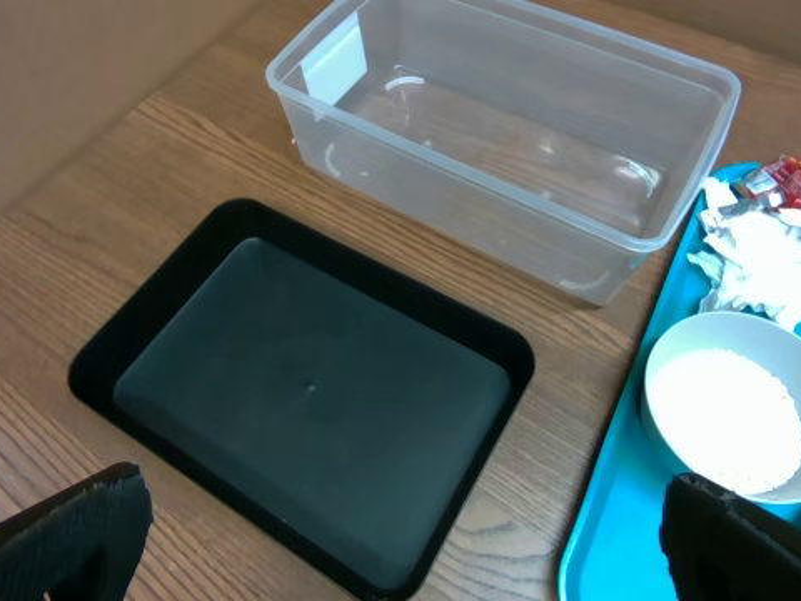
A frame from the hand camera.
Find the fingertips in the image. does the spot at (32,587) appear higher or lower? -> Lower.
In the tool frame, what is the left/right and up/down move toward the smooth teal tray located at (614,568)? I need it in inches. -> Right: 4.9 inches, down: 8.5 inches.
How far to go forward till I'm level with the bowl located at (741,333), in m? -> Approx. 0.244 meters.
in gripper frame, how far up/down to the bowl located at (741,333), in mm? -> Down: 105 millimeters.
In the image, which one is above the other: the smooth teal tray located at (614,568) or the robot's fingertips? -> The robot's fingertips.
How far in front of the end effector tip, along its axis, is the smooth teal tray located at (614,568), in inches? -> Approx. 5.9 inches.
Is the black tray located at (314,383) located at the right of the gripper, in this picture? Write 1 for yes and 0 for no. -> 0
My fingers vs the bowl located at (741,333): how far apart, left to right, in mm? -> Right: 223 millimeters.
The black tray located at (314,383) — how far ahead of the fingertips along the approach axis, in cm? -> Approx. 25.4 centimeters.
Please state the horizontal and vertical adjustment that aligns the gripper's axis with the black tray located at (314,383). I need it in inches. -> Left: 2.6 inches, down: 6.0 inches.
